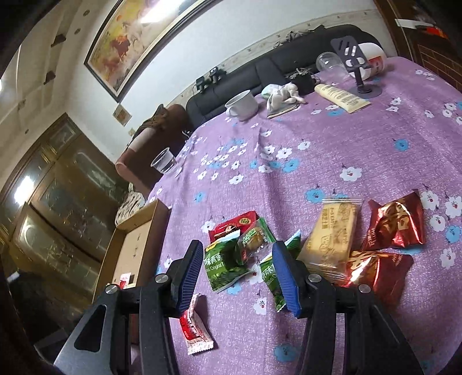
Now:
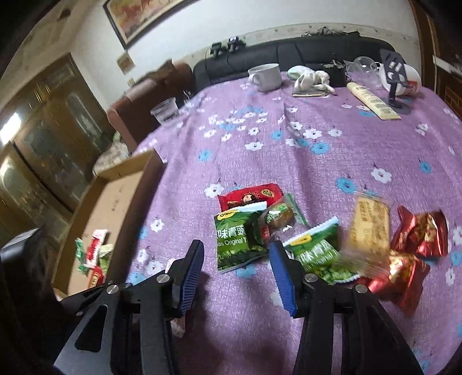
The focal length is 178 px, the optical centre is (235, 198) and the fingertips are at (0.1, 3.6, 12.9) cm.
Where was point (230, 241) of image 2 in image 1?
[214, 267]
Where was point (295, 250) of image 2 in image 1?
[262, 266]
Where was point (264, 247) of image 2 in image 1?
[243, 267]
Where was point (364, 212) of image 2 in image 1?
[326, 219]
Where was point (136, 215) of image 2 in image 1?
[151, 257]
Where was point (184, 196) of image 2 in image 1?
[186, 235]
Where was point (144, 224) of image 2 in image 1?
[159, 264]
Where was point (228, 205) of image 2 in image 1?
[215, 237]
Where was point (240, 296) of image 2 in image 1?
[231, 309]
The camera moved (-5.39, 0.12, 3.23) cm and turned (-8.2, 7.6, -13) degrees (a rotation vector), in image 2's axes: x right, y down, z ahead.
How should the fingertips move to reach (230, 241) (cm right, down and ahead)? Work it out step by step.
In image 1: (214, 267)
Lens distortion: small
Without the rotation = (214, 267) rotated by (8.2, -7.6, 13) degrees = (179, 232)
Parallax in x = 179 - 230 = -51 px
Pixels from centre = 179 - 235 = -56 px
Depth = (focal length * move right - pixels from centre * move ahead) / parallax = (178 * (-5.39) - (-56) * 3.23) / (-51) = (-959.42 - (-180.88)) / (-51) = -778.54 / (-51) = 15.3 cm
Right of the camera = (x - centre x) * depth / focal length = (230 - 235) * 15.3 / 178 = -0.4 cm
Down from the camera = (y - centre y) * depth / focal length = (241 - 198) * 15.3 / 178 = 3.7 cm
Offset = (right, down, depth) - fingertips = (-0.4, 3.7, 15.3) - (0.1, 3.6, 12.9) = (-0.5, 0.1, 2.4) cm
If I closed now, would that point be between the fingertips? no
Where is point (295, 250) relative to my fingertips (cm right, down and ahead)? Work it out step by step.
In image 1: (262, 266)
Lens distortion: small
Without the rotation = (262, 266) rotated by (8.2, -7.6, 13) degrees = (225, 239)
Parallax in x = 225 - 295 = -70 px
Pixels from centre = 225 - 235 = -10 px
Depth = (focal length * move right - pixels from centre * move ahead) / parallax = (178 * (-5.39) - (-10) * 3.23) / (-70) = (-959.42 - (-32.3)) / (-70) = -927.12 / (-70) = 13.2 cm
Right of the camera ≈ 4.8 cm
Down from the camera ≈ 4.2 cm
Offset = (right, down, depth) - fingertips = (4.8, 4.2, 13.2) - (0.1, 3.6, 12.9) = (4.7, 0.6, 0.3) cm
If I closed now, would that point be between the fingertips? maybe
